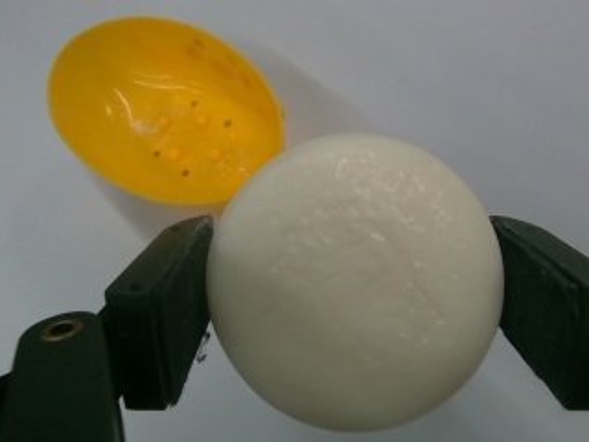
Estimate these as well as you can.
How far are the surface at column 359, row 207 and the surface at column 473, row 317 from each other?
Somewhere around 31 mm.
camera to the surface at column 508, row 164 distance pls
Depth: 178 mm.
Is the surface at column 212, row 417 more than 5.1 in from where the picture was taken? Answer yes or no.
Yes
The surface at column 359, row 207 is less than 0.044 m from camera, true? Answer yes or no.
No
